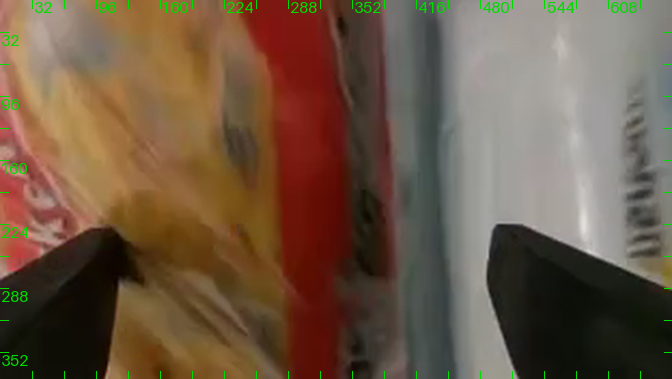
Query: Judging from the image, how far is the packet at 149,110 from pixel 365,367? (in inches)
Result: 2.0
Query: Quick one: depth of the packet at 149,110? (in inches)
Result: 3.9
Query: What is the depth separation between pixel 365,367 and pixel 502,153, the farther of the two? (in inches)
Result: 15.5
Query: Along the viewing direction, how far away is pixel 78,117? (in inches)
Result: 4.0
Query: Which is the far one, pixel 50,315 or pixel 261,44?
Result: pixel 261,44
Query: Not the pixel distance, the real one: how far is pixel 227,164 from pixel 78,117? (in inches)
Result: 0.9
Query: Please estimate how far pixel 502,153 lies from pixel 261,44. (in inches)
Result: 16.7
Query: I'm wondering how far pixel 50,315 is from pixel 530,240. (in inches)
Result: 2.5
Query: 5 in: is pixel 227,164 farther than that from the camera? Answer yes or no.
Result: no
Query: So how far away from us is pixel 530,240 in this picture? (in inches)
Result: 3.9
